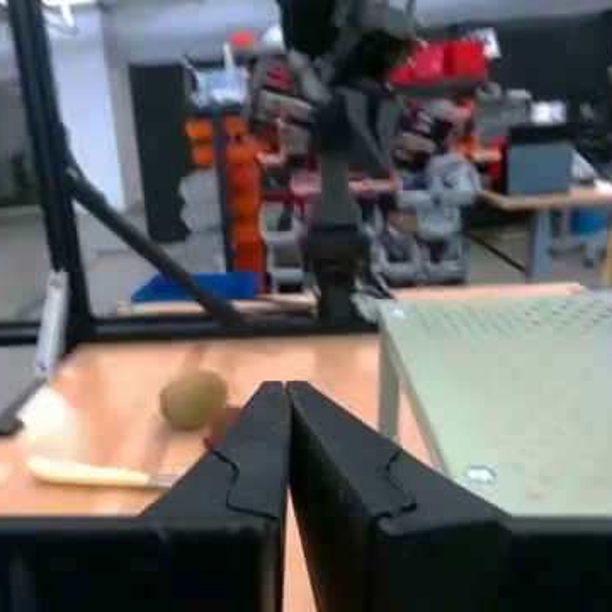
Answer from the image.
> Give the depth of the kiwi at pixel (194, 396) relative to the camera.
Estimated at 0.526m.
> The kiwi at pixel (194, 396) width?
Best guess: 0.066m.
